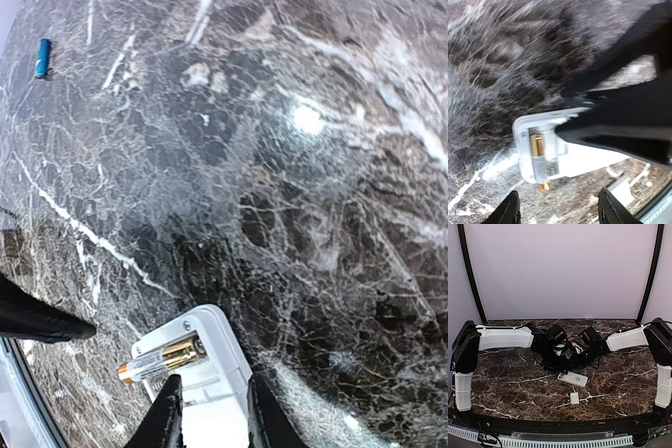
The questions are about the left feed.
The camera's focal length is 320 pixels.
TCP to the remote at pixel (208, 360) along tool axis = 18 mm
the pale tan battery at pixel (162, 360) lateral offset = Left: 21 mm
lateral gap to the remote at pixel (208, 360) = Left: 2 mm
